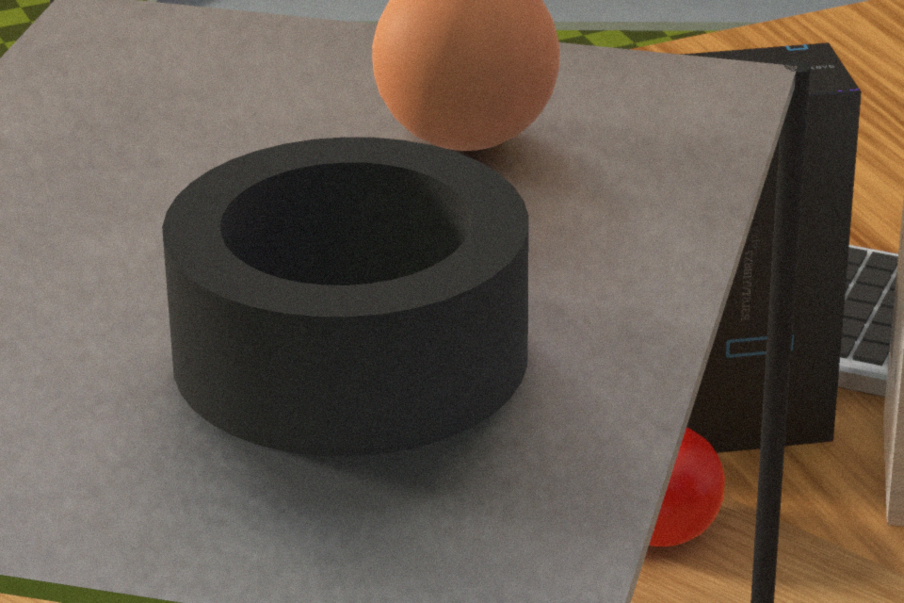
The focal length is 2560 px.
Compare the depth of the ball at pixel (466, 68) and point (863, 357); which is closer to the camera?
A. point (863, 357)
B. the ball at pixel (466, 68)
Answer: B.
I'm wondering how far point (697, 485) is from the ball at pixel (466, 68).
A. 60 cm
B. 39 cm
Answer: B.
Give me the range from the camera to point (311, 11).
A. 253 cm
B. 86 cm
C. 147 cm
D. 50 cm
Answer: A.
